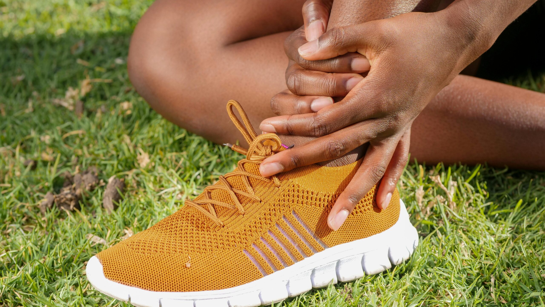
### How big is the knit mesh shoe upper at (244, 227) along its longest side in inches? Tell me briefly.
About 9.6in.

